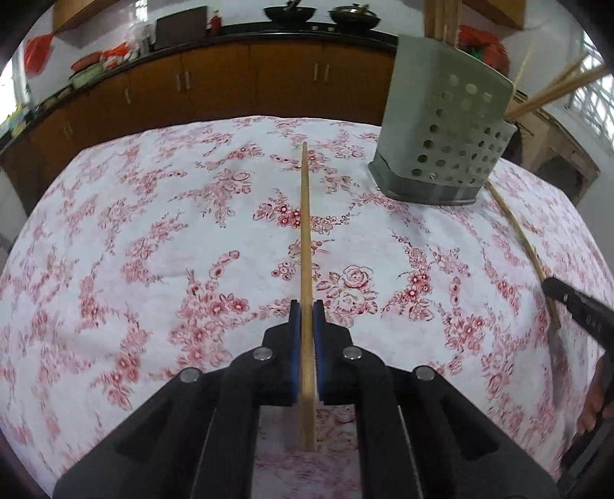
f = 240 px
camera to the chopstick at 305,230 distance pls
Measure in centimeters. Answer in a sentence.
The range from the camera to the chopstick at 305,230 is 15.7 centimetres.
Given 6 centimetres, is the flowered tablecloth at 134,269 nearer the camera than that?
No
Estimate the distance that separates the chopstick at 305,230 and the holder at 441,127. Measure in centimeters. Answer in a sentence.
The vector from the chopstick at 305,230 to the holder at 441,127 has a length of 13.3 centimetres.
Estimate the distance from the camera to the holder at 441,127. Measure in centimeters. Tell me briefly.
The holder at 441,127 is at a depth of 14.1 centimetres.
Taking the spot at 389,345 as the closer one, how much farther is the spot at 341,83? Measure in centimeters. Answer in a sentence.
The depth gap between the spot at 389,345 and the farther spot at 341,83 is 92.3 centimetres.
